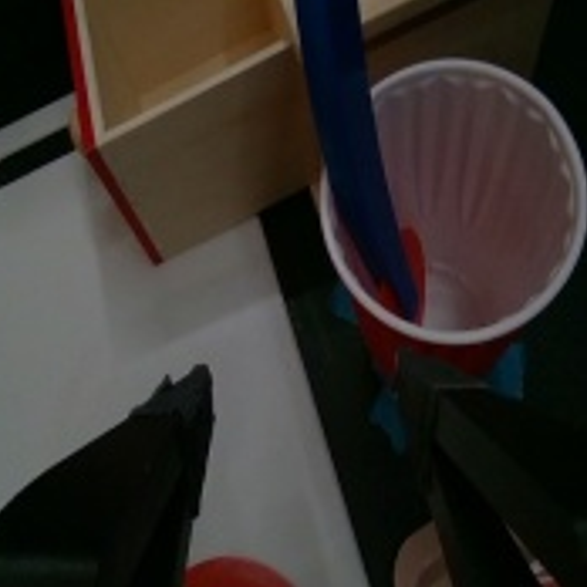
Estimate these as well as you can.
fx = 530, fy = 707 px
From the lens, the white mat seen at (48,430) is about 291 mm away.
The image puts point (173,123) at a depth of 255 mm.
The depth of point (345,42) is 184 mm.
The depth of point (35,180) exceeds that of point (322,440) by 92 mm.
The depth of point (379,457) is 266 mm.
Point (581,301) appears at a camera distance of 283 mm.
